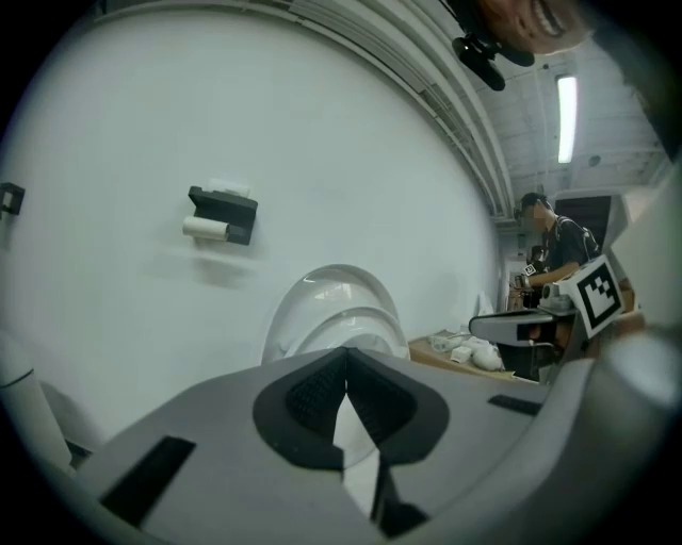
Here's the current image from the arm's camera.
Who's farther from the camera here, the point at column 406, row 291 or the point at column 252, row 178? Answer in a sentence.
It would be the point at column 406, row 291.

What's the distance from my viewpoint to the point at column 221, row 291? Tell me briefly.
37 cm, roughly.

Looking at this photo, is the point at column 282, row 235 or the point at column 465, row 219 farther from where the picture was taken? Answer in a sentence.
It's the point at column 465, row 219.

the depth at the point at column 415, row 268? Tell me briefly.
Close to 82 cm.

